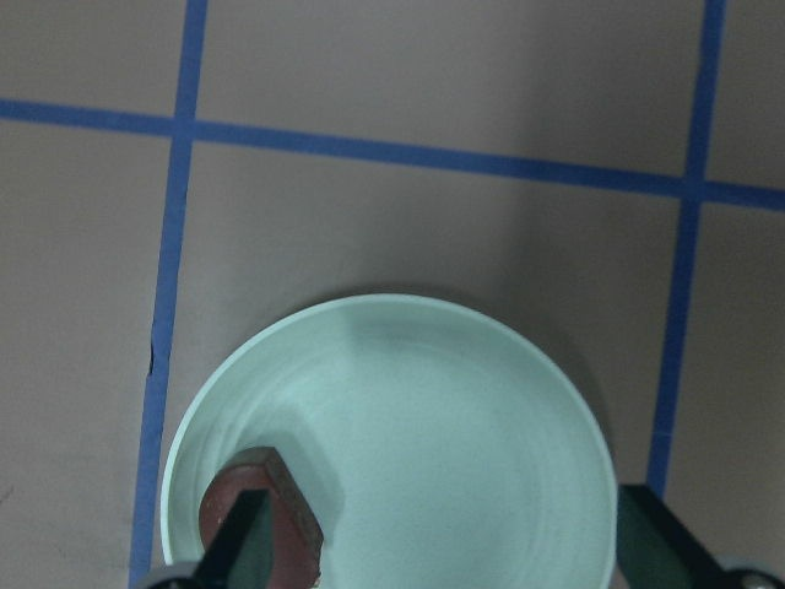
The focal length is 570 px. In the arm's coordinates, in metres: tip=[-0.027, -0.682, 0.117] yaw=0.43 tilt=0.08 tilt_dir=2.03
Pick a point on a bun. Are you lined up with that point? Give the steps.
Bun: at (294, 535)
Where the gripper would land: (423, 412)
Gap right in the image ≈ -0.054 m
Gap up in the image ≈ -0.044 m
Image right, in the arm's axes = (cos(yaw), sin(yaw)) = (cos(0.43), sin(0.43)) = (0.909, 0.417)
Image up, in the arm's axes = (-sin(yaw), cos(yaw)) = (-0.417, 0.909)
Move = gap right · image right + gap up · image up = -0.054 · (0.909, 0.417) + (-0.044) · (-0.417, 0.909) = (-0.031, -0.063) m
New position = tip + move = (-0.027, -0.682) + (-0.031, -0.063) = (-0.058, -0.745) m
Length of the move = √((-0.031)² + (-0.063)²) = 0.070 m
Lined up (within 0.02 m)? 0.070 ≥ 0.02, so no
